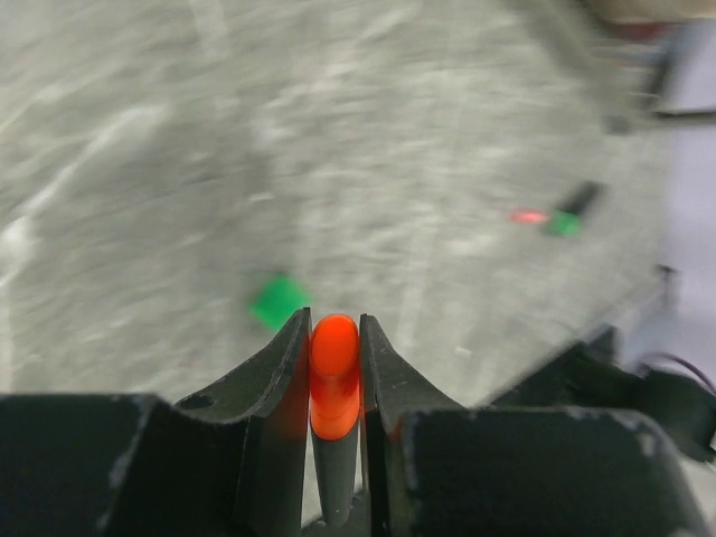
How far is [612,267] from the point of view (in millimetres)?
552

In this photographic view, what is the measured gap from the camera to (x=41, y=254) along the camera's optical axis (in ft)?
0.671

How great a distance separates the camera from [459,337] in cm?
40.0

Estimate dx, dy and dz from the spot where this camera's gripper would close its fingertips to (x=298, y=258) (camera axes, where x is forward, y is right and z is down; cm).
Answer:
(13.6, -3.2, -2.6)

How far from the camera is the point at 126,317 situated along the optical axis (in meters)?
0.232

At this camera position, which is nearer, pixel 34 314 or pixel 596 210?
pixel 34 314

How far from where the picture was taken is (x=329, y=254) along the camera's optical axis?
29.9 cm

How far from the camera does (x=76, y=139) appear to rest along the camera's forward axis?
7.99 inches

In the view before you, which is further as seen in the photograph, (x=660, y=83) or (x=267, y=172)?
(x=660, y=83)

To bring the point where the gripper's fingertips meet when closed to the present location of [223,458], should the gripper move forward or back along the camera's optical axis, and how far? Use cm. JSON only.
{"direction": "back", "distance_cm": 9.9}

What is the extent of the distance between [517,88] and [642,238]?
34.6 cm

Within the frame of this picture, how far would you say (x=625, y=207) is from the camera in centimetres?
53.9

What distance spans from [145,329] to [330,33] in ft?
0.672

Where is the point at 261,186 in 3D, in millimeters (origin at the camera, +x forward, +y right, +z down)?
(260, -57, -51)

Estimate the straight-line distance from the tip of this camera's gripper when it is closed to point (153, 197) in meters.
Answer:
0.139

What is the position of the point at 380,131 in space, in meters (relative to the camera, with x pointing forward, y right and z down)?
(0.302, 0.017, -0.096)

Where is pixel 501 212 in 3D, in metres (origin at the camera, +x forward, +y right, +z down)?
(0.398, 0.132, -0.054)

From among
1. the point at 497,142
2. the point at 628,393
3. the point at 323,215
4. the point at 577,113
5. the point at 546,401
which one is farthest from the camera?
the point at 546,401

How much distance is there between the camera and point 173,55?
0.717 feet

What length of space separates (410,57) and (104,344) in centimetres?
26.3

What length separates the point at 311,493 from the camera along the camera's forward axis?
0.336 metres

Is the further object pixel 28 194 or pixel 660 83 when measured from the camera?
pixel 660 83

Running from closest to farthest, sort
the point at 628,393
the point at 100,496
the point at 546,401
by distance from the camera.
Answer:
the point at 100,496 < the point at 628,393 < the point at 546,401

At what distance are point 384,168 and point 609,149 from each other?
12.70 inches

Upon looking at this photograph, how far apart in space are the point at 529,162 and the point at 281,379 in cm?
38.3

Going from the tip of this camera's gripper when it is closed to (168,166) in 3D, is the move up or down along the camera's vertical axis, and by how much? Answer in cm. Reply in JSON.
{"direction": "up", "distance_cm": 7.3}

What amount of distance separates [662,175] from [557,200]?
25.3 centimetres
